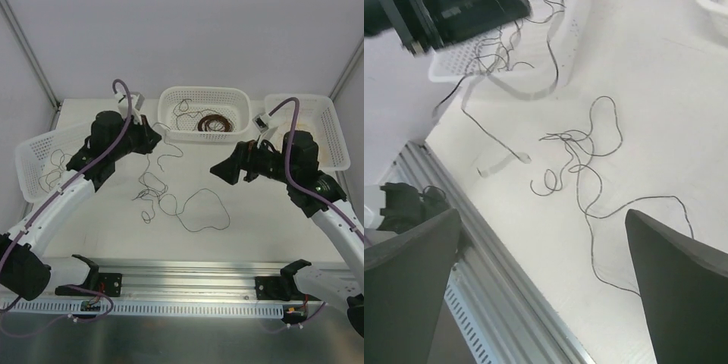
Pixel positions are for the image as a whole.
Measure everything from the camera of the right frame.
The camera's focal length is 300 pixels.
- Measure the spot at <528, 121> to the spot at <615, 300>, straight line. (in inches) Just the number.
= 14.4
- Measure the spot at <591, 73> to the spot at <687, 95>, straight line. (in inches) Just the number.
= 7.1
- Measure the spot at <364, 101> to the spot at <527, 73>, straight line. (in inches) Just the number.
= 17.9
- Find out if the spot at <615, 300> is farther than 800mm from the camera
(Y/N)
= N
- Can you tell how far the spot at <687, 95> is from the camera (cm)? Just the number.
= 44.1
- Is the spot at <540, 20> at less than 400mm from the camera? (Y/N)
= N
